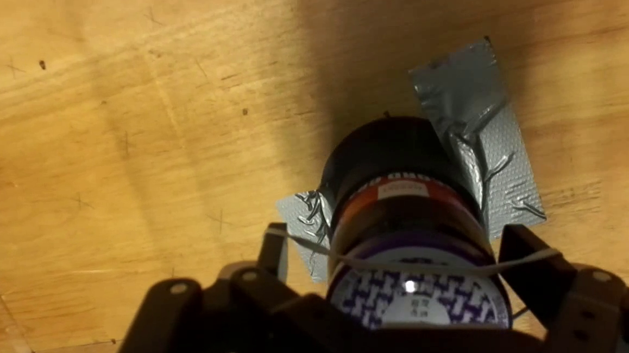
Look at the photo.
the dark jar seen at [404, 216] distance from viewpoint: 16.2 centimeters
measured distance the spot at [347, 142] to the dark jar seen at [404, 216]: 10.3 centimeters
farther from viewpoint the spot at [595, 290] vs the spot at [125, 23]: The spot at [125, 23]
